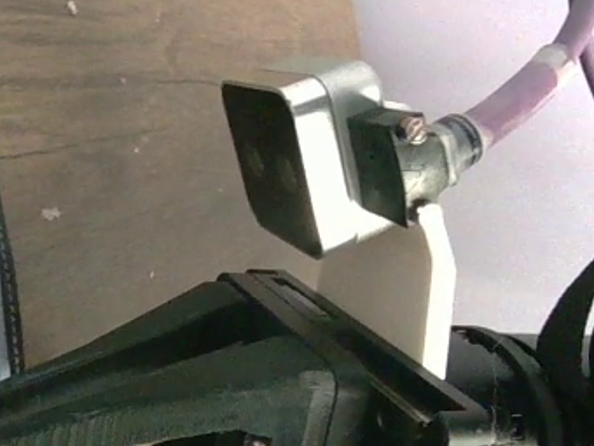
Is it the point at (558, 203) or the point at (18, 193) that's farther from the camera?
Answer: The point at (558, 203).
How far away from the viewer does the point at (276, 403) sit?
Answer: 142 mm.
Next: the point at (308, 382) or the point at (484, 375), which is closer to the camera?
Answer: The point at (308, 382).
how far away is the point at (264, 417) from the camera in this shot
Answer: 142 mm.
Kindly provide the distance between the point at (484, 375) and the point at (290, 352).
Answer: 63 mm.
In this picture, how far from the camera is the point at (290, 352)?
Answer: 154 mm.
